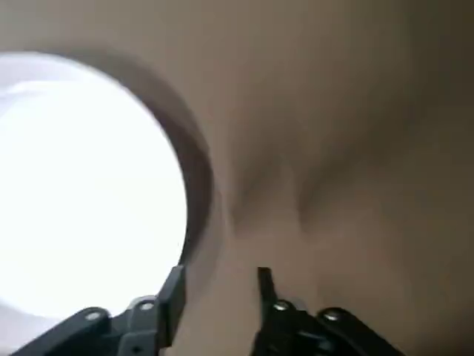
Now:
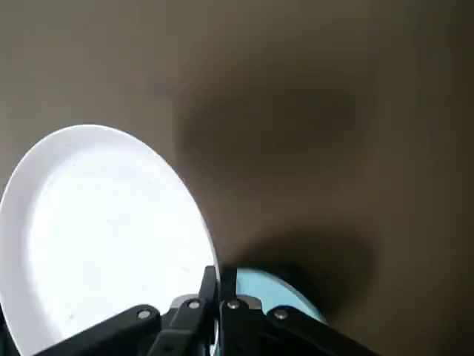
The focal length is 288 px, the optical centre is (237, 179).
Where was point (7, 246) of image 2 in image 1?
out of view
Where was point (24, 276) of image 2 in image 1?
out of view
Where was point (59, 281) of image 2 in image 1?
out of view
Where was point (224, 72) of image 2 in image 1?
[271, 124]
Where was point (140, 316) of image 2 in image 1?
on the gripper
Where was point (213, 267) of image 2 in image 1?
on the gripper
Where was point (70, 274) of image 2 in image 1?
out of view
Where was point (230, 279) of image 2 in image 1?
on the gripper
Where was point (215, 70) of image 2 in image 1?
[253, 125]
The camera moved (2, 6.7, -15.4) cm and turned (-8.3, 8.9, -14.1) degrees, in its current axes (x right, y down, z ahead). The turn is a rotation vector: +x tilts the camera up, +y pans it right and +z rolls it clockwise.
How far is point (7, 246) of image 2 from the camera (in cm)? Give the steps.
In image 1: out of view, so can't triangulate
Estimated depth ≈ 18.8 cm
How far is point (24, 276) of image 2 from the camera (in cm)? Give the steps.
In image 1: out of view, so can't triangulate
Estimated depth ≈ 19.2 cm
